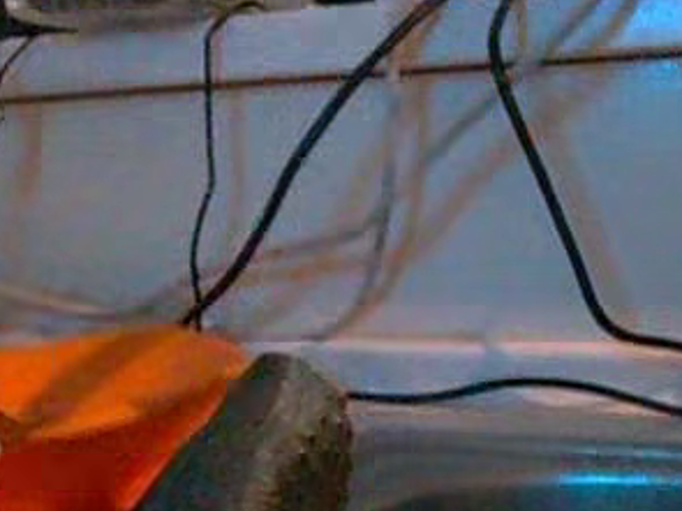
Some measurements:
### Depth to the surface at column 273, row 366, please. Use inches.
3.7 in

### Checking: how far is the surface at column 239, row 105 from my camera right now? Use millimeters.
594 mm

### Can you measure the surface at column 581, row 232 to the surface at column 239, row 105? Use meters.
0.228 m

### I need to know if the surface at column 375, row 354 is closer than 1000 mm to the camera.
yep

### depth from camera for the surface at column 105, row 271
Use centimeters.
65.9 cm

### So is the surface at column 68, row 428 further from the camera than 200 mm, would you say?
yep

